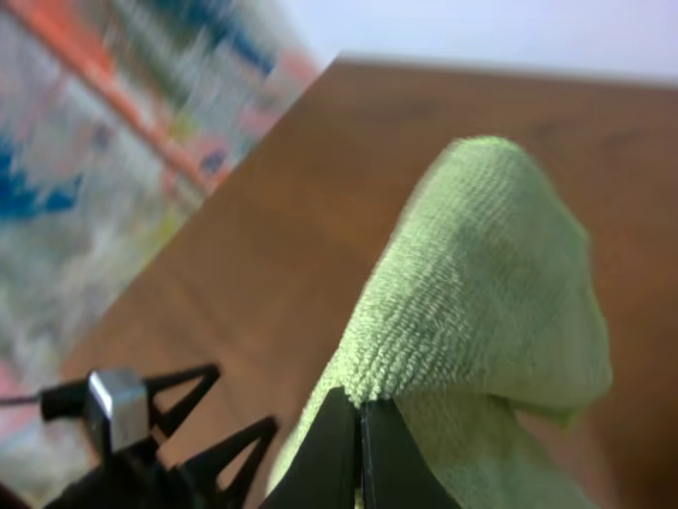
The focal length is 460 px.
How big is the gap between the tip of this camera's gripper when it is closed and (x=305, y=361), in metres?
0.466

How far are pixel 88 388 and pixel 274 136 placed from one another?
0.671 metres

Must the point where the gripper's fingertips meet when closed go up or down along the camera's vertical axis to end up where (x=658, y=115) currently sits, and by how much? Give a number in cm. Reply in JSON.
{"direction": "up", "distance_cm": 18.7}

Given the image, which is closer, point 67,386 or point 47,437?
point 67,386

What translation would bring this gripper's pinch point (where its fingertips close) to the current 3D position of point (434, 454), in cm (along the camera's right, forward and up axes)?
(2.0, 1.0, -1.2)

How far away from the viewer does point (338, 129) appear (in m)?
0.795

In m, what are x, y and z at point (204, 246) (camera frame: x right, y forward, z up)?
(-0.234, 0.805, 0.014)

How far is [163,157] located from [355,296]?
707 millimetres

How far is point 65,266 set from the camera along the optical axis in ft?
3.424

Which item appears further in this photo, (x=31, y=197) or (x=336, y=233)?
(x=31, y=197)

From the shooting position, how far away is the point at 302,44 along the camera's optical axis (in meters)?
1.044

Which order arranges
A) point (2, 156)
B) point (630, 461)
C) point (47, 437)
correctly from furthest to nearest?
point (47, 437), point (2, 156), point (630, 461)

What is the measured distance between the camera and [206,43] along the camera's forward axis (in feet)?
3.284

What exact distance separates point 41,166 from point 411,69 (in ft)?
2.492

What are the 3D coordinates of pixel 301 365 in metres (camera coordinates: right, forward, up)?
(-0.044, 0.550, -0.132)

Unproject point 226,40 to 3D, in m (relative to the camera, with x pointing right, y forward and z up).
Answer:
(-0.248, 1.017, 0.475)

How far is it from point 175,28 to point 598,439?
1.021m

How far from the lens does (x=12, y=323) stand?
40.72 inches

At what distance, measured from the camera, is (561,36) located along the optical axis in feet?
1.841

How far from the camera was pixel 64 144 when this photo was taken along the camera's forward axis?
0.947 metres

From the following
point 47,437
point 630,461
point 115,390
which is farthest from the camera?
point 47,437

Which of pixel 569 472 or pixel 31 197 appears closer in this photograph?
pixel 569 472

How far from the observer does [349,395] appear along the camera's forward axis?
0.085 metres

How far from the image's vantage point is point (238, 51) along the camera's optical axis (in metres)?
1.040

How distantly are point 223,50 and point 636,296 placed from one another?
0.952 m

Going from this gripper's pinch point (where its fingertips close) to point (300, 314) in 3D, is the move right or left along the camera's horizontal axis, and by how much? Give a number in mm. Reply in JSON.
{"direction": "left", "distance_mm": 52}

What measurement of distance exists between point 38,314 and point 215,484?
3.120 feet
